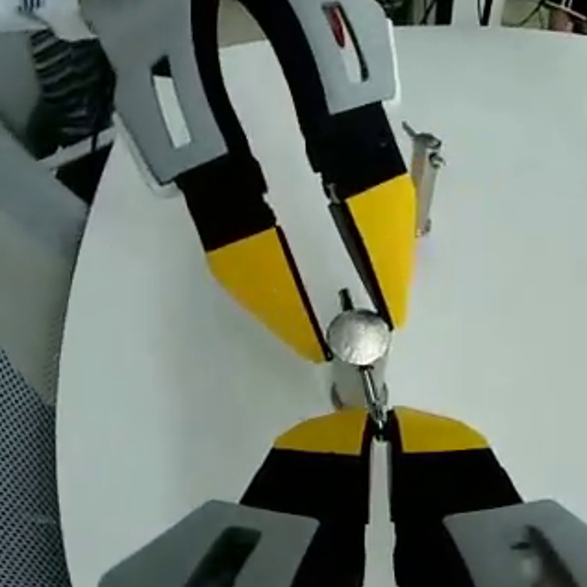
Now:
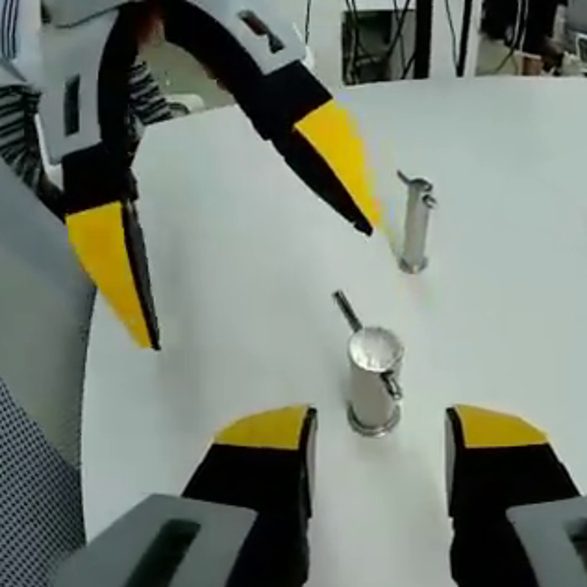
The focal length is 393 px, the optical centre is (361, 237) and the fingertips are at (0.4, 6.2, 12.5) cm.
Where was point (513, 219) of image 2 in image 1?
[530, 184]
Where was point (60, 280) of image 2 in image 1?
[47, 230]
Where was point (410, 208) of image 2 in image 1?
[416, 165]
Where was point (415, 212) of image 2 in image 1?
[422, 171]
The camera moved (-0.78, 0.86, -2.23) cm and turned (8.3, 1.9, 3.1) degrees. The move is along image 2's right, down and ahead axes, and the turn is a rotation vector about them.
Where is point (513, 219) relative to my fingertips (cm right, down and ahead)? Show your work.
Match in image 1: (530, 184)
Lens distortion: too large to triangulate
Depth ≈ 29.4 cm
Right of the camera ≈ 12.0 cm
Down from the camera ≈ -1.4 cm
From the fingertips = (right, down, depth) − fingertips = (12.0, -1.4, 29.4) − (0.4, 6.2, 12.5) = (11.6, -7.6, 16.9) cm
Would the fingertips close on that exact spot? no
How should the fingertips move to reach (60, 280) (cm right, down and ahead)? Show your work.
Match in image 1: (47, 230)
Lens distortion: too large to triangulate
Depth ≈ 21.8 cm
Right of the camera ≈ -21.5 cm
Down from the camera ≈ 3.1 cm
From the fingertips = (right, down, depth) − fingertips = (-21.5, 3.1, 21.8) − (0.4, 6.2, 12.5) = (-21.9, -3.1, 9.3) cm
Would the fingertips close on that exact spot? no
